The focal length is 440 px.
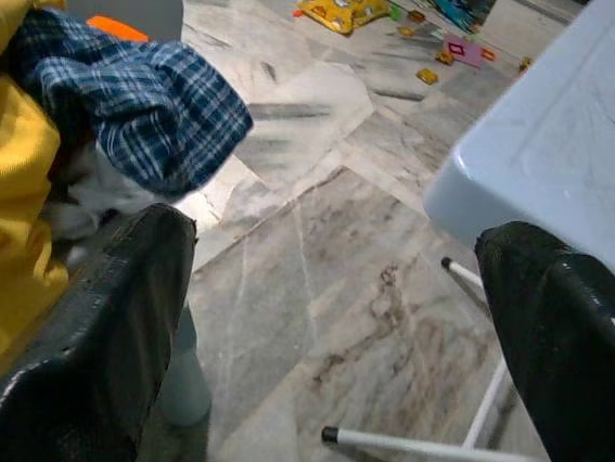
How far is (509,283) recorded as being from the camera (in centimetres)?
8.8

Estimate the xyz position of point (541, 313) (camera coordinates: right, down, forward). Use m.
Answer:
(0.040, 0.014, 0.076)

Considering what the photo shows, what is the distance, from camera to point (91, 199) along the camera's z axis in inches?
12.36

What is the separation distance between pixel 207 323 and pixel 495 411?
0.624 meters

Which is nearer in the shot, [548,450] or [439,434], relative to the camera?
[548,450]

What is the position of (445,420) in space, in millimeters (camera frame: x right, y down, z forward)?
(276, 381, 888)

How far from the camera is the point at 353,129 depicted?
1345mm

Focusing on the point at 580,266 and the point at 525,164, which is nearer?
the point at 580,266

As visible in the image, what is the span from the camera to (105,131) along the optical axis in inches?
11.97

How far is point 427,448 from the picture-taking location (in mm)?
766

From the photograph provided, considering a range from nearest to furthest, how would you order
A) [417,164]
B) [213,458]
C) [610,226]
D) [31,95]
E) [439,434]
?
[610,226] < [31,95] < [213,458] < [439,434] < [417,164]

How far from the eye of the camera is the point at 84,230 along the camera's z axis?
12.49 inches

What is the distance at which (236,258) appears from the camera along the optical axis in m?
0.999

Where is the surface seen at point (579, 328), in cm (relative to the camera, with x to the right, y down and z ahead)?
(4.1, 1.5, 6.7)

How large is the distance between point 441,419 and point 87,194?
2.706 ft

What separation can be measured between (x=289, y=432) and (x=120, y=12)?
0.727 m

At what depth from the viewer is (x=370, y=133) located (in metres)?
1.352

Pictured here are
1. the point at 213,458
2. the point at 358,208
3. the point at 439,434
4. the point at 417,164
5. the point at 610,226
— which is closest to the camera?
the point at 610,226

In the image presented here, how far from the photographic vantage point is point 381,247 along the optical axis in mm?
1104

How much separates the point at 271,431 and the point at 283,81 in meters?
1.041

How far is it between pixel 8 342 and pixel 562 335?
1.020 ft

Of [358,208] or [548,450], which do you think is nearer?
[548,450]

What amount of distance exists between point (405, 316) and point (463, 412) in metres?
0.226
